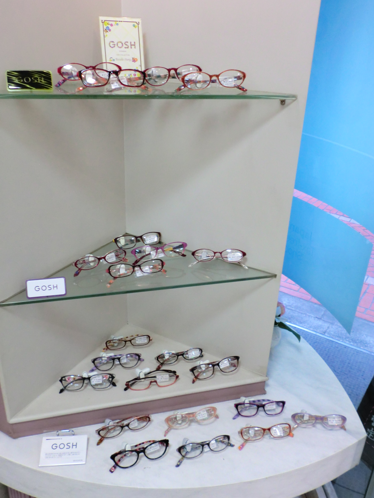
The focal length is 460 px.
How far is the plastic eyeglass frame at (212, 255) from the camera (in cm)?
113.1
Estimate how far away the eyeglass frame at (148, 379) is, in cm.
117.2
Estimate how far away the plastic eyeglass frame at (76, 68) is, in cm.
94.1
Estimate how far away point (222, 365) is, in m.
1.206
